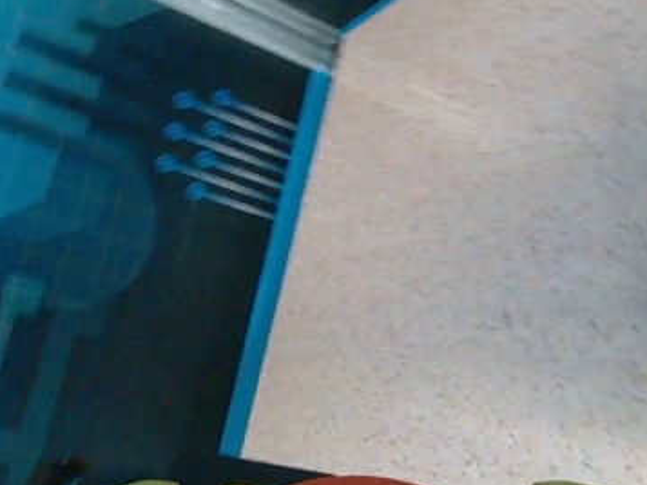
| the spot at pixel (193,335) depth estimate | 75.6 centimetres. |
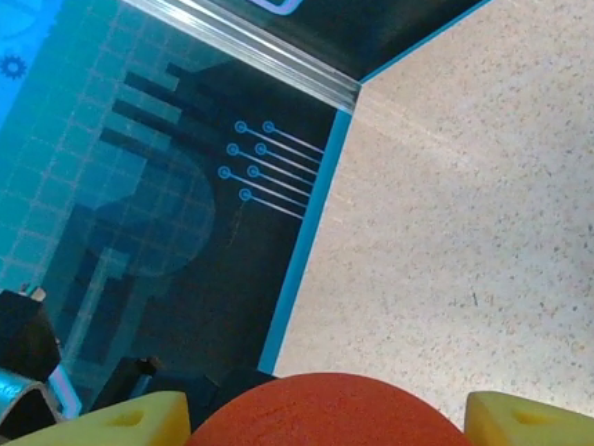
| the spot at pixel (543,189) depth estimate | 37.7 centimetres. |
